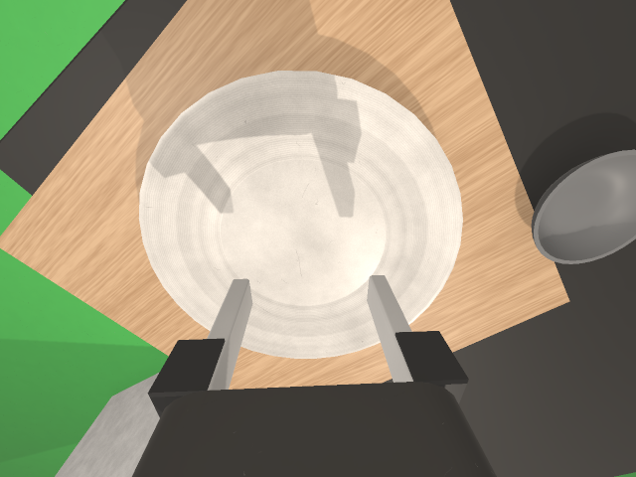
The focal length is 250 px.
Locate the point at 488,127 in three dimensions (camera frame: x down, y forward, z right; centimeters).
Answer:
(-7.3, 16.4, 11.2)

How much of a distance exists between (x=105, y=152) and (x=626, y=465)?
0.768 meters

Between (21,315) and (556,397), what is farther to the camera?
(21,315)

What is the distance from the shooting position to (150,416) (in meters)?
1.142

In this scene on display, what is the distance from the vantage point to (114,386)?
1503 mm

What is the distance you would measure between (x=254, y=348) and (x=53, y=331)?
67.82 inches

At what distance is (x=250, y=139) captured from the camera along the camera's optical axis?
0.518 ft

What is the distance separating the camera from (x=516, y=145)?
17.0 cm

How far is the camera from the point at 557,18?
0.455ft

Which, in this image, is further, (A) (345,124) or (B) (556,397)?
(B) (556,397)

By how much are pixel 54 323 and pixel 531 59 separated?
191.0 centimetres

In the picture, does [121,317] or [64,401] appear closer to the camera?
[121,317]

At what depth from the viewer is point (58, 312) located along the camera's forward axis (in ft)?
4.034

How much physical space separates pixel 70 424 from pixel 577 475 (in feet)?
8.620

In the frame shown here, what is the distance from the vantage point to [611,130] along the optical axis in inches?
6.51

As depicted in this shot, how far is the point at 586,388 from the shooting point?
11.57 inches

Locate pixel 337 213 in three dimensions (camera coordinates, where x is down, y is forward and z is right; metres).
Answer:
(-0.019, 0.188, 0.015)
